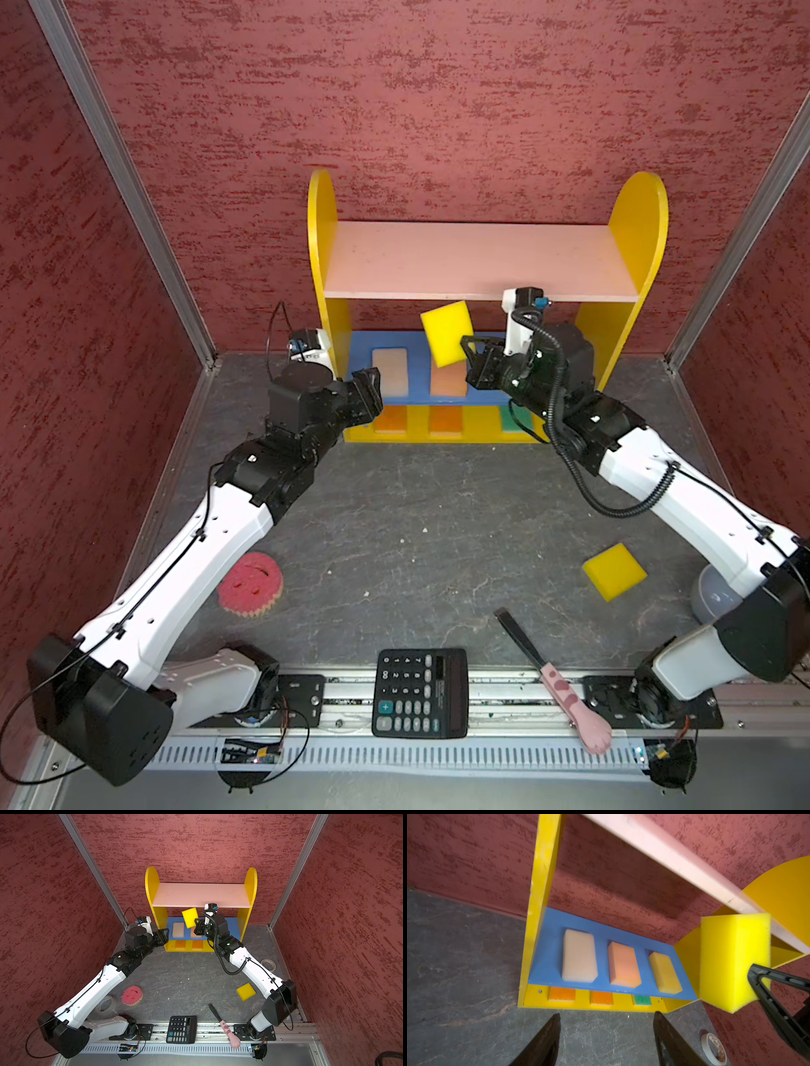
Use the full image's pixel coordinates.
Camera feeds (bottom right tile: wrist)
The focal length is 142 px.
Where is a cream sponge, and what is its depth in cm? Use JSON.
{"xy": [578, 956], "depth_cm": 30.5}
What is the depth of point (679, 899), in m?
0.529
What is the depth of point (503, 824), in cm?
32.7
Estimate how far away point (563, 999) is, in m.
0.375
